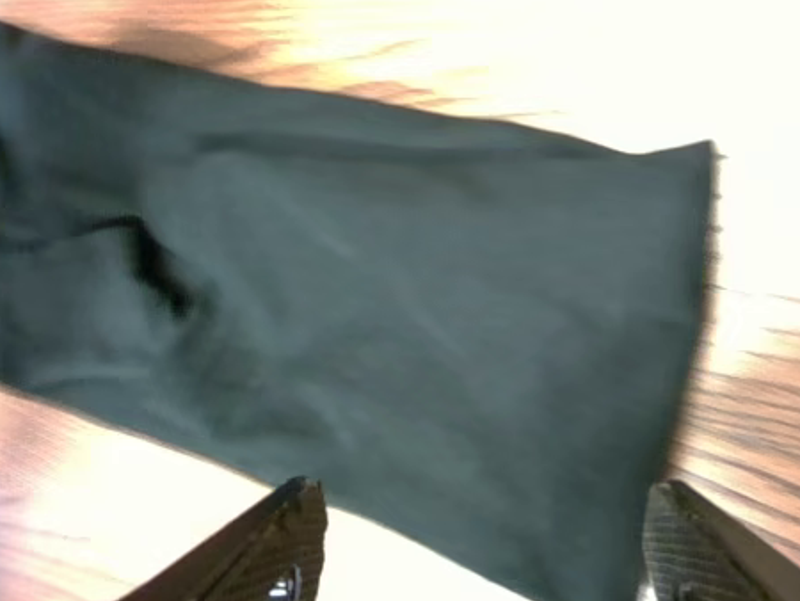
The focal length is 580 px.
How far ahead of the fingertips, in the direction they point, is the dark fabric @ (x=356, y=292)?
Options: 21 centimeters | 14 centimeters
14 centimeters
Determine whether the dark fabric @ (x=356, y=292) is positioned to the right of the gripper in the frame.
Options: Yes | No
No
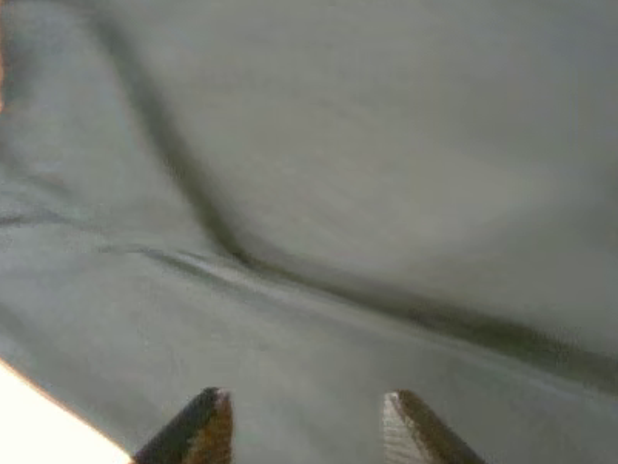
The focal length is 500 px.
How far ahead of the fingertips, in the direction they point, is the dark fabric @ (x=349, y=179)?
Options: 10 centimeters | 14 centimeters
14 centimeters
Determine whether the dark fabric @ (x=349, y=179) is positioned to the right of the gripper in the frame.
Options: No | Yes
Yes
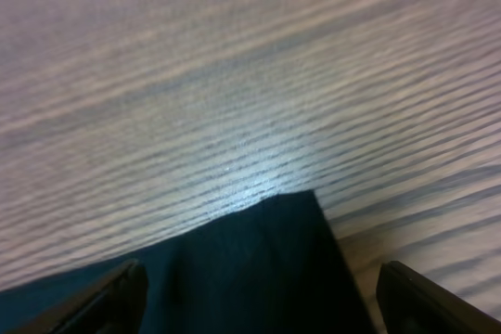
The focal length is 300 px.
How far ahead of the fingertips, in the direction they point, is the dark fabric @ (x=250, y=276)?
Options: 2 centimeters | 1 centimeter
2 centimeters
